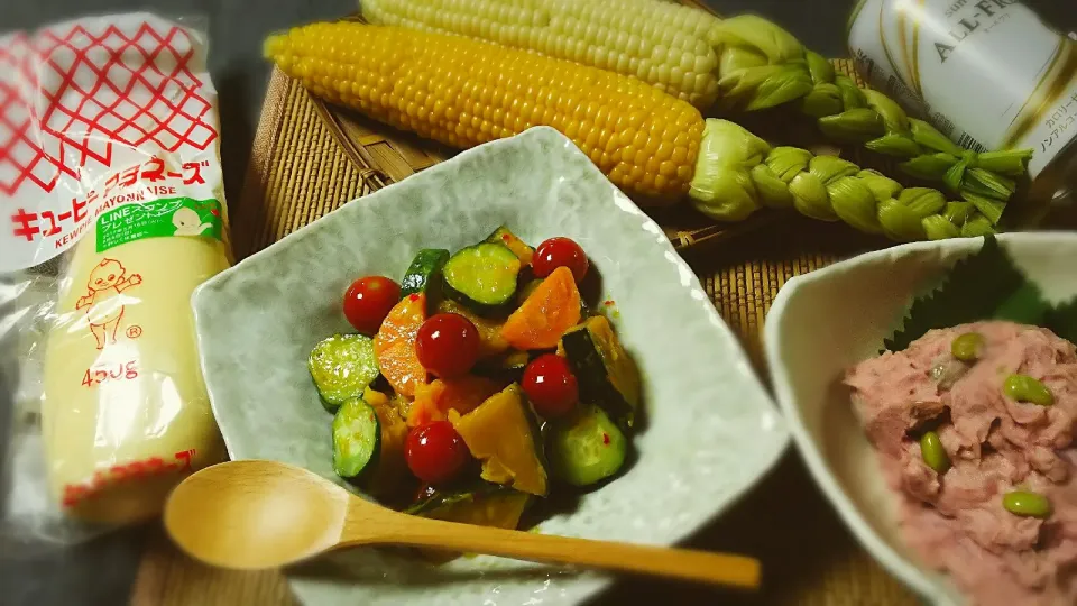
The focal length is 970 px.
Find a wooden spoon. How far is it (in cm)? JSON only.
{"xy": [343, 519], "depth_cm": 30.8}
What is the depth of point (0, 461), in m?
0.38
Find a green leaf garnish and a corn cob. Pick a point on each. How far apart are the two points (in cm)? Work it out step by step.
Green leaf garnish: pixel (983, 299), depth ≈ 33.1 cm
Corn cob: pixel (596, 122), depth ≈ 42.7 cm
Gap across the image ≈ 14.8 cm
Depth gap = 42.7 - 33.1 = 9.6 cm
Total distance = √(gap across the image² + depth gap²) = √(14.8² + 9.6²) = 17.6 cm
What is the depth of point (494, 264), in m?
0.36
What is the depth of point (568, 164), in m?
0.39
